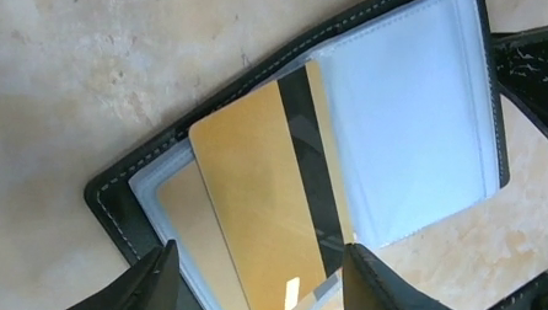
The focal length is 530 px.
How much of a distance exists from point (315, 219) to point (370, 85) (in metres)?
0.053

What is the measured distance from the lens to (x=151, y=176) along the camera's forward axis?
15.5cm

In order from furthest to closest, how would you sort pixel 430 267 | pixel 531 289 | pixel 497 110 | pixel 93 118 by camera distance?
pixel 531 289 → pixel 430 267 → pixel 497 110 → pixel 93 118

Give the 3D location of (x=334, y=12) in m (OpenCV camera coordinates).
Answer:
(0.021, -0.050, 0.191)

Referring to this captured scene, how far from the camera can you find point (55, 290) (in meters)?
0.150

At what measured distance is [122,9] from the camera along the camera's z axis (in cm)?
14.3

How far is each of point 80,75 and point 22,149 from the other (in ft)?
0.080

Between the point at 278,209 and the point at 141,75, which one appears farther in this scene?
the point at 278,209

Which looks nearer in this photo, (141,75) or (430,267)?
(141,75)

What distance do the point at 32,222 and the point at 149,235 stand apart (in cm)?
3.4

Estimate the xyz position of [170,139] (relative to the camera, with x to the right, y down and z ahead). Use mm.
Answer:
(-31, -4, 157)

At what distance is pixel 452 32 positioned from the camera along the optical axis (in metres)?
0.201

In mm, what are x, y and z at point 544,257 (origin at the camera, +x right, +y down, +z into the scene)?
(190, 72, 373)

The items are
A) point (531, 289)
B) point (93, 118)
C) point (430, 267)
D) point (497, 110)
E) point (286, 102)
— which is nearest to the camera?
point (93, 118)

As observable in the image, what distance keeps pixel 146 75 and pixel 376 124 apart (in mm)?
90

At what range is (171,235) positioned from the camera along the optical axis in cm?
16.3

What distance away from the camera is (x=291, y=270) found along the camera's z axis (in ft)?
0.645

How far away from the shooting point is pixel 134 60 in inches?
5.86

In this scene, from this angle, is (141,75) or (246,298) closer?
(141,75)

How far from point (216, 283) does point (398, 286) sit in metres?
0.083

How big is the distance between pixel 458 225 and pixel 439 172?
7.4 centimetres

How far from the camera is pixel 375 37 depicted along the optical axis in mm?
188

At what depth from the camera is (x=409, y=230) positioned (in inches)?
9.13
